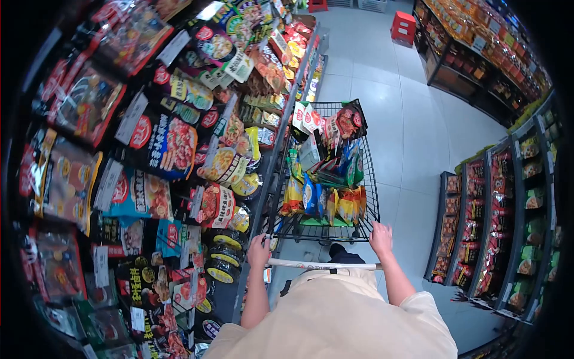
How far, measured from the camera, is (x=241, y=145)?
997 millimetres

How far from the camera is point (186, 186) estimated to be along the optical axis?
572 millimetres

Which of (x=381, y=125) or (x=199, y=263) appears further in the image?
(x=381, y=125)

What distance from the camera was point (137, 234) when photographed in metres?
0.48

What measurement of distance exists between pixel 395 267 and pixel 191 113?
2.746 feet

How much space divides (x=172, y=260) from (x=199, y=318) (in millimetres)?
737

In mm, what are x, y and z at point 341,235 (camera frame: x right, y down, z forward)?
(436, 416, 1429)

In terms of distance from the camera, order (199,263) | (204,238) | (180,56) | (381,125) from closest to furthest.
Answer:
(180,56) → (199,263) → (204,238) → (381,125)

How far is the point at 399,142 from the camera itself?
1.61 meters

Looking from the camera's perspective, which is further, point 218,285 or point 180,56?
point 218,285

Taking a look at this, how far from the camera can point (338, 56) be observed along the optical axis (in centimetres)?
188.9

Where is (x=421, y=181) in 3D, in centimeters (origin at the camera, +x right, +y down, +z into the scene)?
(131.1, -3.4, 146.7)

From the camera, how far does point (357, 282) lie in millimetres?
416

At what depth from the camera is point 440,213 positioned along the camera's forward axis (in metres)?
1.27

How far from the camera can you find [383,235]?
578 millimetres

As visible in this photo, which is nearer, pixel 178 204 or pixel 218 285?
pixel 178 204

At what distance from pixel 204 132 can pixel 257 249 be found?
0.51m

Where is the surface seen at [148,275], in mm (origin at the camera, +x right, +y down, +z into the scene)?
(-517, 338, 470)

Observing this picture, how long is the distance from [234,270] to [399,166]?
1657mm

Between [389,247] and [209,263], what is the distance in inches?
35.16

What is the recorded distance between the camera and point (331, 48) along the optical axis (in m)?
1.91

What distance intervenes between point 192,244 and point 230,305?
0.52 m

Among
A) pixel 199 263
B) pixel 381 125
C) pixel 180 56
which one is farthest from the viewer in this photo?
pixel 381 125
